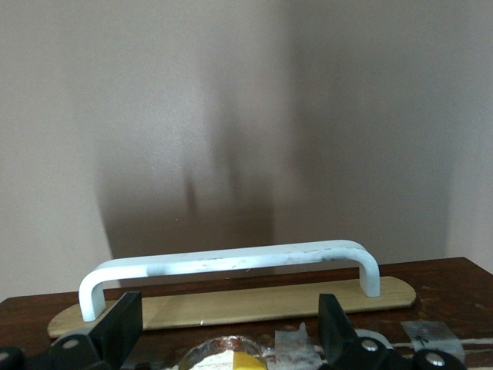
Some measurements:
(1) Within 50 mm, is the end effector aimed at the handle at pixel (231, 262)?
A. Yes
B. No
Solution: A. Yes
